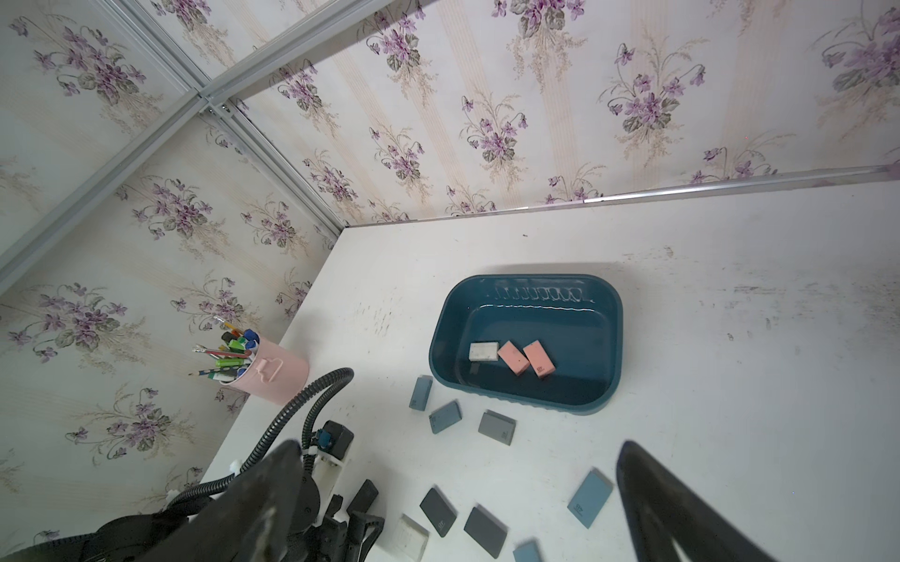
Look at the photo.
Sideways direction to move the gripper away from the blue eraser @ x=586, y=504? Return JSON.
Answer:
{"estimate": "left"}
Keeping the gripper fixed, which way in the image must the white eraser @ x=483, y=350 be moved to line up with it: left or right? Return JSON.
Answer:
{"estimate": "left"}
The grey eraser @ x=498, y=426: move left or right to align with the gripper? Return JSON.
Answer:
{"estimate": "left"}
